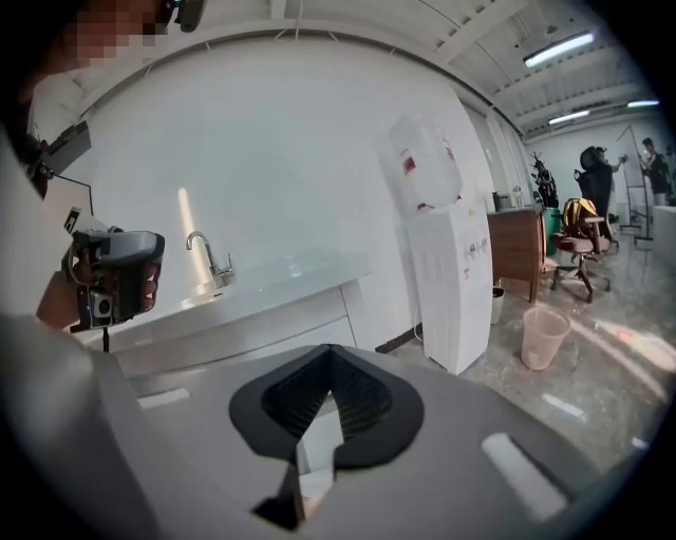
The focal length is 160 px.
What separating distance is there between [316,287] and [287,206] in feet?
1.975

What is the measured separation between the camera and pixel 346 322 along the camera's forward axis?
374mm

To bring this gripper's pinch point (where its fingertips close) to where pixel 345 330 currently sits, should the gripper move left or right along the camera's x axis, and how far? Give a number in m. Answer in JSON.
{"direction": "right", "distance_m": 0.037}

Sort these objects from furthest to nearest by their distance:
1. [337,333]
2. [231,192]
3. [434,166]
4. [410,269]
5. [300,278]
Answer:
1. [410,269]
2. [231,192]
3. [434,166]
4. [337,333]
5. [300,278]

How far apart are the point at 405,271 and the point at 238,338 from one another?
3.089 feet

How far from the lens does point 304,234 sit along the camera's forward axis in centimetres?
79.0

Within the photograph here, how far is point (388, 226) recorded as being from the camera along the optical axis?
906 mm

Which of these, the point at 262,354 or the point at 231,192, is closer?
the point at 262,354

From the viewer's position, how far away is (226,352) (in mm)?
293

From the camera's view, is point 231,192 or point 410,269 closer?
point 231,192

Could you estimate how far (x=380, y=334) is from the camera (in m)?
0.972

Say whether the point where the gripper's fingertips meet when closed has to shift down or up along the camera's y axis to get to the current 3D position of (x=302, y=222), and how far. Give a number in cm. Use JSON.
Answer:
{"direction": "up", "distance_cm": 28.3}

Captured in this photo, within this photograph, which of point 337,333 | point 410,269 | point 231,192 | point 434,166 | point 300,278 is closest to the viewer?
point 300,278

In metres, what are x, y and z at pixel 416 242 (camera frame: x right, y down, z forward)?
(0.401, -0.122, 0.716)

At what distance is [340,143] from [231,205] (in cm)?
69.6

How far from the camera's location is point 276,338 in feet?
1.068

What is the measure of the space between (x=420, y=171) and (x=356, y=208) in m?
0.380

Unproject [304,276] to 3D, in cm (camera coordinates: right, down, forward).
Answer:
(-5.4, 1.8, 29.4)

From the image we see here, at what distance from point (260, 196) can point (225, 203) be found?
178 mm

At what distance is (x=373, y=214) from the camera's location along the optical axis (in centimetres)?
88.2

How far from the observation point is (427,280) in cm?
71.3

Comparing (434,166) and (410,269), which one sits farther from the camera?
(410,269)

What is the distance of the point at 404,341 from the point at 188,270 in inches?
53.94

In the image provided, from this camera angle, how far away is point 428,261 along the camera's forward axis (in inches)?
26.52

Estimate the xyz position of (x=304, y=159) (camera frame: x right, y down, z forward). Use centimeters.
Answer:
(-15.5, -57.9, 75.8)

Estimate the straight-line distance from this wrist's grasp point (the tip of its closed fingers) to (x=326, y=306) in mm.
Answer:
253

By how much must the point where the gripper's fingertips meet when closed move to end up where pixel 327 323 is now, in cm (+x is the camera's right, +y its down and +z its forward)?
(-0.6, 7.7, 25.3)
